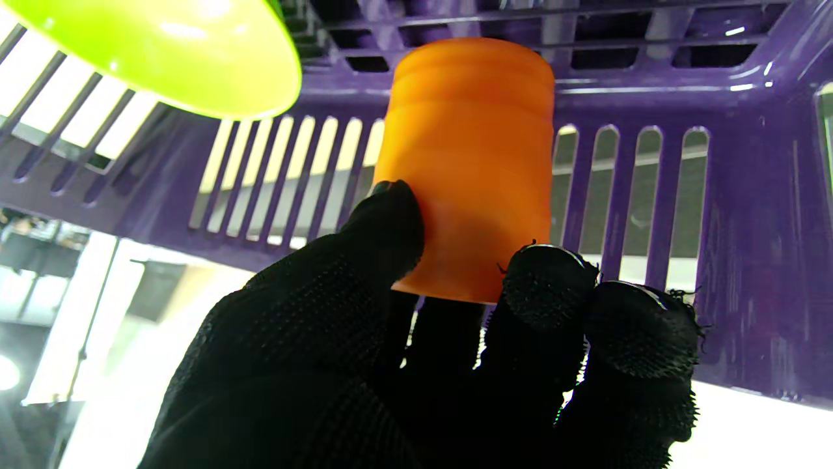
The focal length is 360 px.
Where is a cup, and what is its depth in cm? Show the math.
Position in the image: (471, 163)
Edge pixels: (458, 300), (468, 38)
Apparent span = sqrt((468 - 458)^2 + (300 - 38)^2) = 262 px
True span: about 9.2 cm
Depth = focal length * true span / apparent span = 360 * 9.2 / 262 = 12.6 cm
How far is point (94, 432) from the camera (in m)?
0.707
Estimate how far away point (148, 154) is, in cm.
28.4
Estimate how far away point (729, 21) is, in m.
0.147
